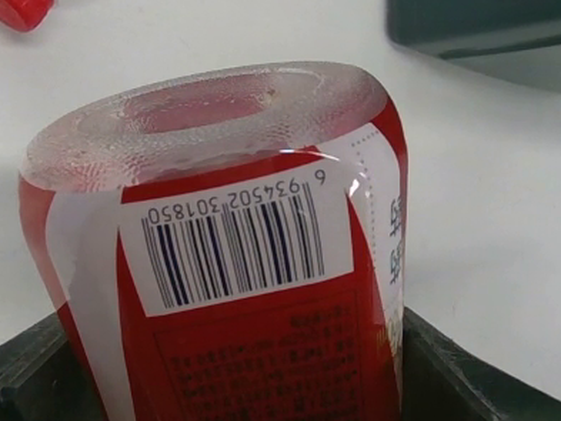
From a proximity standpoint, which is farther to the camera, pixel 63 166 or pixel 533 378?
pixel 533 378

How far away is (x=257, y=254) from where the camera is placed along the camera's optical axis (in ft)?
0.294

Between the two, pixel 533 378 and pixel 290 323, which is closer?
pixel 290 323

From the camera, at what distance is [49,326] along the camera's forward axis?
11.7 cm

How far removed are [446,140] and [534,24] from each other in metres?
0.145

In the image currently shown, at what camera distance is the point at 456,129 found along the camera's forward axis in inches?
20.05

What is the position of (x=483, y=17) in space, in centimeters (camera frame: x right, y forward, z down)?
(12.4, 38.9, -11.8)

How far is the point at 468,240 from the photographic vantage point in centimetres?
52.4

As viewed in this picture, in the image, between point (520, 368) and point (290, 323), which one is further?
point (520, 368)

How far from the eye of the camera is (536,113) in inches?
22.61

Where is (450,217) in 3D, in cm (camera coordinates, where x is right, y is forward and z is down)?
(13.8, 50.9, 0.6)

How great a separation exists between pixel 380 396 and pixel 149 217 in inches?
2.10

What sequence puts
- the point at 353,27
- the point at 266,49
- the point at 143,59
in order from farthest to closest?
the point at 353,27
the point at 266,49
the point at 143,59

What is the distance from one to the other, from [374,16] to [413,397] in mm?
383

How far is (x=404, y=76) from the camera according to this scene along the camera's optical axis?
471 millimetres

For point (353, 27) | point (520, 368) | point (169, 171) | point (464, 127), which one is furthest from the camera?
point (520, 368)

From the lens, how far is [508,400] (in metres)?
0.085

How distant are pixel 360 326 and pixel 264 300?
0.059 feet

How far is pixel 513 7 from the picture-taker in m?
0.370

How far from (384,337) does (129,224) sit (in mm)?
48

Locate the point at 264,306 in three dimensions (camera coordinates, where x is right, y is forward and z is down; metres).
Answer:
(-0.002, 0.093, 0.015)

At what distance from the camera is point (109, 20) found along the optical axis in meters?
0.336

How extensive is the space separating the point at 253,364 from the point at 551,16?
32.8cm
